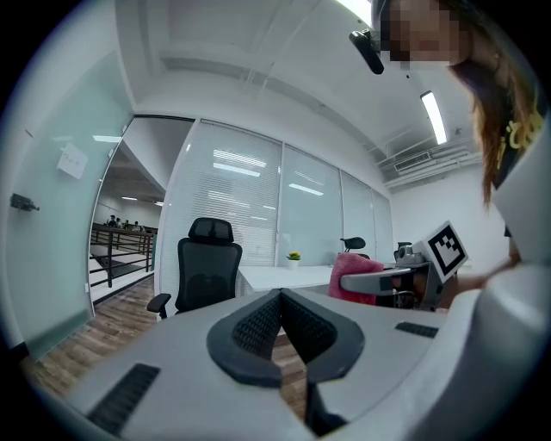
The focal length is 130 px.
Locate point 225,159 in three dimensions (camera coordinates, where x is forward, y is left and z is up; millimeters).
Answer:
(1259, 542, 661)

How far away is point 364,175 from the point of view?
2370 mm

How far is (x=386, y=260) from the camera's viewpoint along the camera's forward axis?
2.43 metres

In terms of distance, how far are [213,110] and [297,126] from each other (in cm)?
123.3

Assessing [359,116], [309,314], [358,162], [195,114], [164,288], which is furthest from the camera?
[358,162]

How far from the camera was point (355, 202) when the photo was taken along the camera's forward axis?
2.08 meters

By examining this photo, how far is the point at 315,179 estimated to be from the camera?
1.73m

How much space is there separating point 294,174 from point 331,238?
98.0 cm

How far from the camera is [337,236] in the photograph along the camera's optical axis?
5.750ft

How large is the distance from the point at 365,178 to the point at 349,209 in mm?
1064

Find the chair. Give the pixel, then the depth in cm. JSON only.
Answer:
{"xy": [207, 276], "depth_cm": 90.4}

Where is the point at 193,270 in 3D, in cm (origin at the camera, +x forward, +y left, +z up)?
(87.5, 64.9, -37.6)

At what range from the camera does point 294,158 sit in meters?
1.62

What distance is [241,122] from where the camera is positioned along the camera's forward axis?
1.37m

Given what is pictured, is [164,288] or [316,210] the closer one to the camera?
[164,288]

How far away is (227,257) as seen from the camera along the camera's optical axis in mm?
1023

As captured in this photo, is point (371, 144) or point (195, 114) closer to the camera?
point (195, 114)

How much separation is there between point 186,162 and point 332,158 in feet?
6.89
